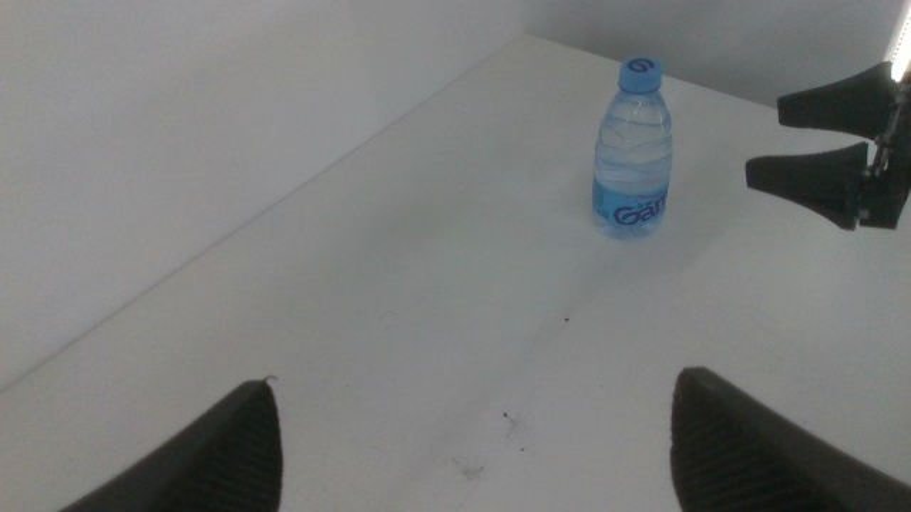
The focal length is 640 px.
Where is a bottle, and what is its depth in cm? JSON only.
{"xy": [634, 147], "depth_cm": 50.7}
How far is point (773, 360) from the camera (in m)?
0.485
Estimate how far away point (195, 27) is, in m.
0.553
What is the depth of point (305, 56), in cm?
64.8
